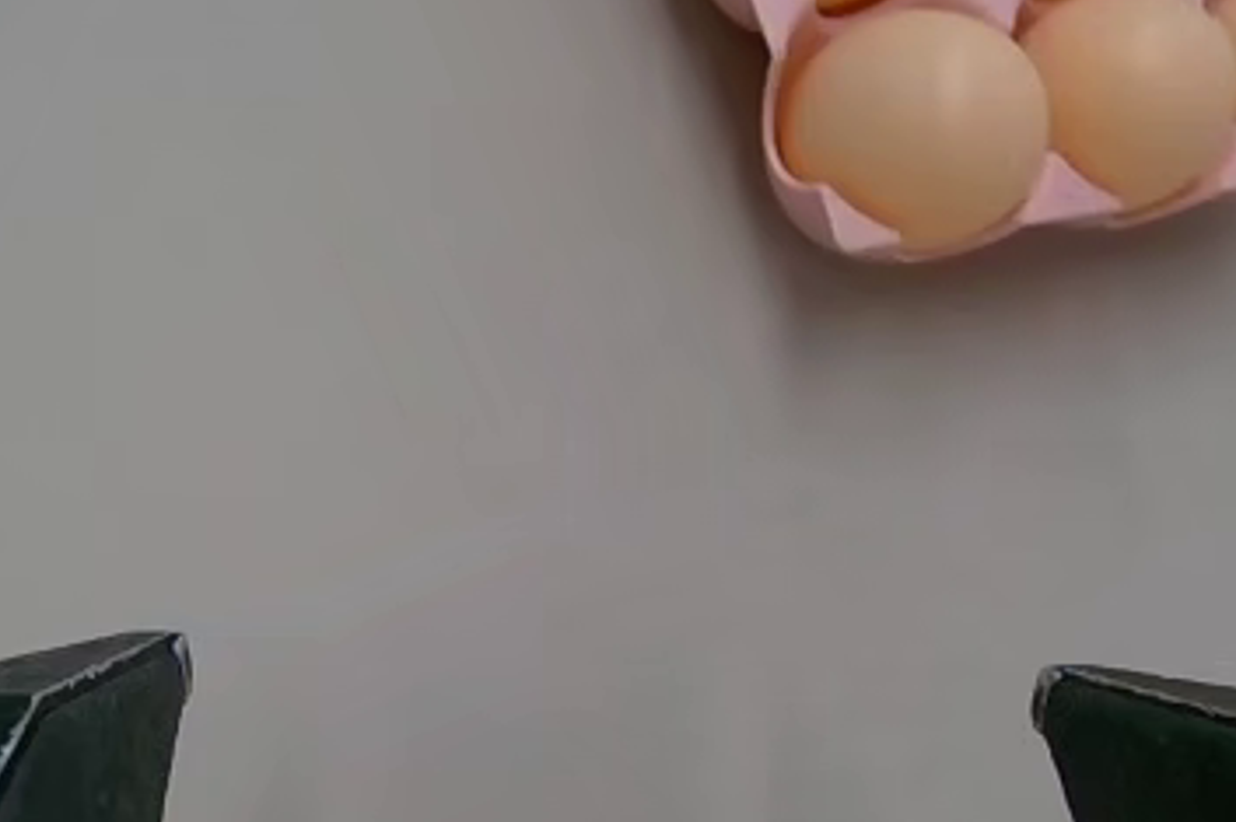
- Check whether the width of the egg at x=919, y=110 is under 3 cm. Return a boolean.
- false
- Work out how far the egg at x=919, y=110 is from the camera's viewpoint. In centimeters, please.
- 22 cm, roughly.
